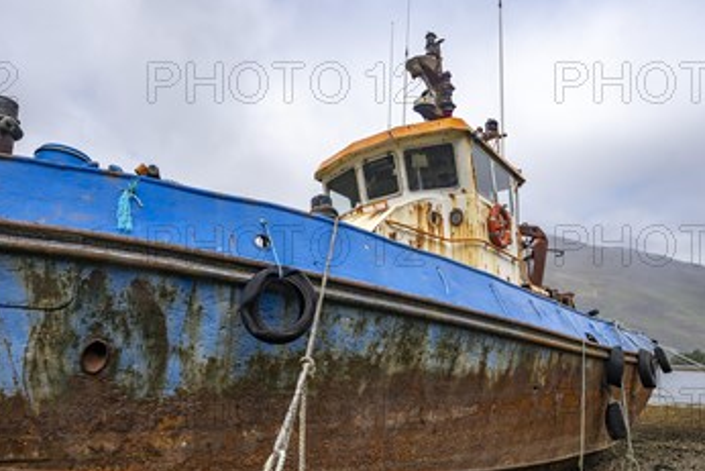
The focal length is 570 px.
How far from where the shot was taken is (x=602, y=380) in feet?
28.9

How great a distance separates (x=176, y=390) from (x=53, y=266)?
122 centimetres

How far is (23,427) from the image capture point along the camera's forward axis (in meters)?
3.79

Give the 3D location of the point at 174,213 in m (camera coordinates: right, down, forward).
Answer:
(-1.36, -0.16, 4.34)

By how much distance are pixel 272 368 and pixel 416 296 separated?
1523mm

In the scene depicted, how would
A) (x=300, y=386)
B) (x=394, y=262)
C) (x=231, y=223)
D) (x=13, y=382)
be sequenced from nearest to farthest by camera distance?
(x=300, y=386) → (x=13, y=382) → (x=231, y=223) → (x=394, y=262)

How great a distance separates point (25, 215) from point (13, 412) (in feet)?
4.48

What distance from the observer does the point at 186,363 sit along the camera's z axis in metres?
4.17

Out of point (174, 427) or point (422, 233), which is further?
point (422, 233)

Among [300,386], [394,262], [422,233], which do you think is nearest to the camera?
[300,386]

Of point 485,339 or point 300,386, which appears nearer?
point 300,386

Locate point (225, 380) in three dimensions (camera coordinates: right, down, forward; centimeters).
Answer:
(-99, 113, 430)

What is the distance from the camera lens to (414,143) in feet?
24.6

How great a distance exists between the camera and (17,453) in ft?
12.4

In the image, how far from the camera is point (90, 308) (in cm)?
392

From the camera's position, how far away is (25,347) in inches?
149

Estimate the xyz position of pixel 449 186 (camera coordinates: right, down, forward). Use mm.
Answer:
(1274, -615, 7615)

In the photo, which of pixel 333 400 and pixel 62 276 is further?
pixel 333 400

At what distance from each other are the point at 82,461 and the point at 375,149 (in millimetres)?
5127

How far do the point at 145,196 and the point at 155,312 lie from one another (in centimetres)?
89

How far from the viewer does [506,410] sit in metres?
6.29

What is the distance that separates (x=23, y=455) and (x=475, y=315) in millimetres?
4130

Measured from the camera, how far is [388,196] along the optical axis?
25.1 feet
